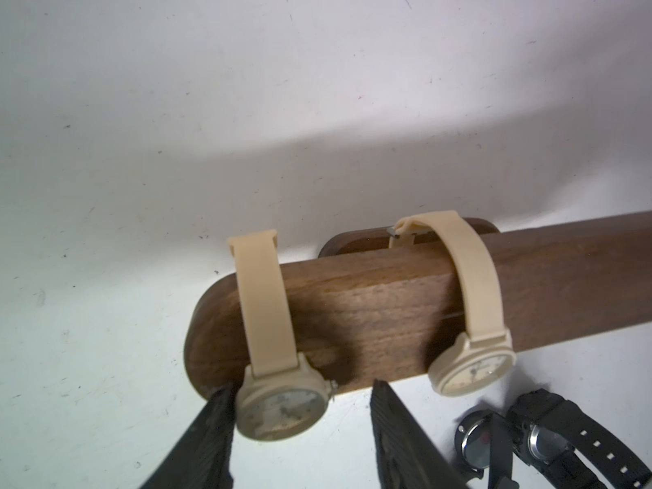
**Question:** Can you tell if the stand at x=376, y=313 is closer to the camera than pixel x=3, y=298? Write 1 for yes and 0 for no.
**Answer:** 1

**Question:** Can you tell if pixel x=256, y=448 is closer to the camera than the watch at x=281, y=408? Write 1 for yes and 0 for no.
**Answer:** 0

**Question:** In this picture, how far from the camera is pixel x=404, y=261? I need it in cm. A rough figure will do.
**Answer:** 10 cm.

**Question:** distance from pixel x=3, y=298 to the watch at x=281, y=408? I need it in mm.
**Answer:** 171 mm.

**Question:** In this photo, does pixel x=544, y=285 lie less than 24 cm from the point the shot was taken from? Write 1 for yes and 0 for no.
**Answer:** 1

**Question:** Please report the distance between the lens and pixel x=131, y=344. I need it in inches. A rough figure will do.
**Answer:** 6 in.

